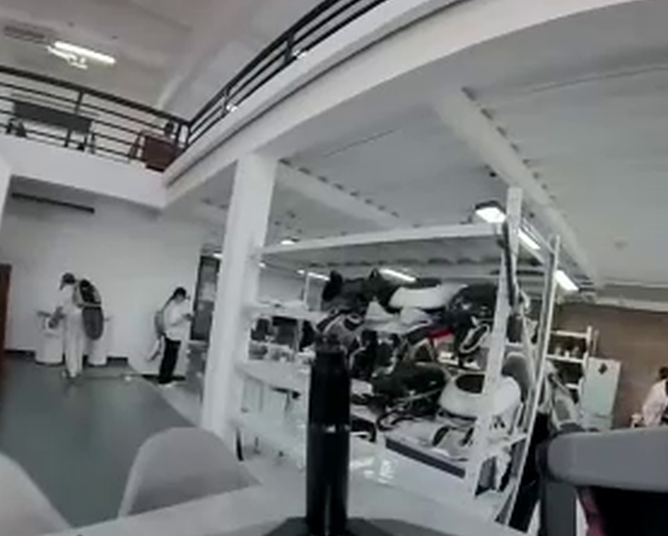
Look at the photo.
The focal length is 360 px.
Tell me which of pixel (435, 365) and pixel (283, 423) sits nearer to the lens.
pixel (435, 365)
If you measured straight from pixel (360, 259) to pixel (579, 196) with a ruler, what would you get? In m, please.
2.37
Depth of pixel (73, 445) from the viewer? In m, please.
2.25
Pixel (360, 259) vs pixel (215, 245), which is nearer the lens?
pixel (360, 259)
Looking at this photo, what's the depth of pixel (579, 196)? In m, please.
3.20
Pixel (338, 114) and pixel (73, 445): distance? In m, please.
3.11
